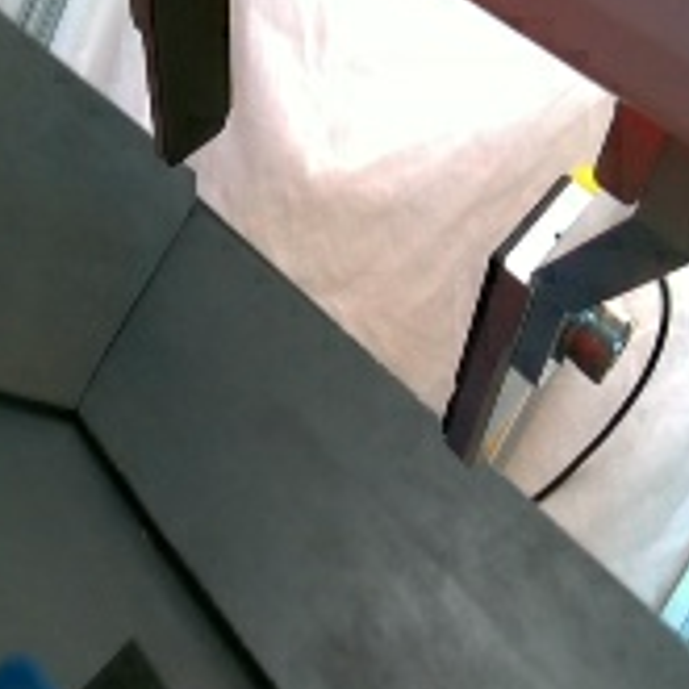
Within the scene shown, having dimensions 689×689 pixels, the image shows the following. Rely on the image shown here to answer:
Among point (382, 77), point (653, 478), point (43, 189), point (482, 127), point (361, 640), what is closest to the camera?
point (361, 640)

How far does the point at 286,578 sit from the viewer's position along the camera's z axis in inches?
15.57

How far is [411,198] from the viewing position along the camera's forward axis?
61.3 centimetres

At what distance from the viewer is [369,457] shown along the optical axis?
0.458 m

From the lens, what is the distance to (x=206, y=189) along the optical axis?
0.710 meters

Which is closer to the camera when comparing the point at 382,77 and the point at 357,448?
the point at 357,448

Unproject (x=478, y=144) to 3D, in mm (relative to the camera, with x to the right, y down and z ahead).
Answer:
(116, -131, 595)

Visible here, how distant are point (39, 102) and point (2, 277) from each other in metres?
0.112

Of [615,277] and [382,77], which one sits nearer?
[615,277]

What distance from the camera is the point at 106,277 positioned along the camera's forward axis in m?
0.500

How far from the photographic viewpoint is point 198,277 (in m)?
0.552

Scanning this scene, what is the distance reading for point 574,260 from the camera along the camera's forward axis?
0.100 metres

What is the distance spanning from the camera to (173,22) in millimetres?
140

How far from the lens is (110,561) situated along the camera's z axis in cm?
35.9

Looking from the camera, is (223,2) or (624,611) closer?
(223,2)

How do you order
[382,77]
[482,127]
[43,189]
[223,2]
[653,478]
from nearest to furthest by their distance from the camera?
[223,2]
[43,189]
[653,478]
[482,127]
[382,77]

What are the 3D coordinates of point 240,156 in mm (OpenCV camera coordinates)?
(-112, -149, 695)

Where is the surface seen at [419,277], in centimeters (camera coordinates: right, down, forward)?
(6.6, -4.5, 60.4)

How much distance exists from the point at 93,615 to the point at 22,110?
0.931 ft

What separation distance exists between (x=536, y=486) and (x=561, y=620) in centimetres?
15.5

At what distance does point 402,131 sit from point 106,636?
1.445ft

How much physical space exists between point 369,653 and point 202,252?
1.019 ft

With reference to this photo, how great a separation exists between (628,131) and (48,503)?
352 mm
